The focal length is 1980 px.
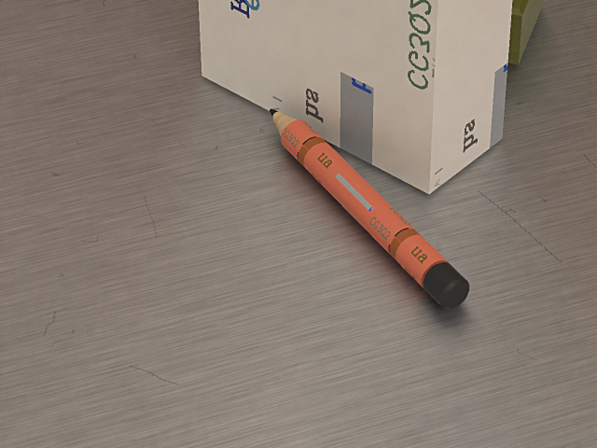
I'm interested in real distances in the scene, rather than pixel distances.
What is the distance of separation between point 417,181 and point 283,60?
0.193 feet

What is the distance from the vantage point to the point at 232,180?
0.616m

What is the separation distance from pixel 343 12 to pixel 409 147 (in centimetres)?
4.6

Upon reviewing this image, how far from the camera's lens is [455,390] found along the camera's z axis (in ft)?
1.784

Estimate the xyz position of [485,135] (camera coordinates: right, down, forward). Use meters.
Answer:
(0.059, -0.028, 0.621)

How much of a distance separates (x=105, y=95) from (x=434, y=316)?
14.9 cm

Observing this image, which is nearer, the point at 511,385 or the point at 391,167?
the point at 511,385

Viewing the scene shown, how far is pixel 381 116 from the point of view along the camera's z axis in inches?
23.84

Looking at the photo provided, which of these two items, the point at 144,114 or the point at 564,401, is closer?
the point at 564,401

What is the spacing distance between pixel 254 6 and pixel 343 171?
62 millimetres

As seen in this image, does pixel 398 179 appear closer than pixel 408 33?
No

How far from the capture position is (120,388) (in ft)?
1.789

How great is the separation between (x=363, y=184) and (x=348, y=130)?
0.029 metres

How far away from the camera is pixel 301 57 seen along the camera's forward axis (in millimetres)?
618

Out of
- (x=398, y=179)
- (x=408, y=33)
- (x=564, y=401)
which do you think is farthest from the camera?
(x=398, y=179)

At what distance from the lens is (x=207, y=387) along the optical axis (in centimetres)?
54.5

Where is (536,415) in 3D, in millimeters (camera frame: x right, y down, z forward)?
(65, 52, 536)

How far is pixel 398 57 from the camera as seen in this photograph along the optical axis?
587 mm

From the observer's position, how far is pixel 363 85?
0.604m

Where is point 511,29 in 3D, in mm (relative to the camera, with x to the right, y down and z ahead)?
(70, -64, 653)

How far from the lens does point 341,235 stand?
595 millimetres

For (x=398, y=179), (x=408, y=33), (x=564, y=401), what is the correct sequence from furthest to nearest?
1. (x=398, y=179)
2. (x=408, y=33)
3. (x=564, y=401)

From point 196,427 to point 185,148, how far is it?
4.87 inches
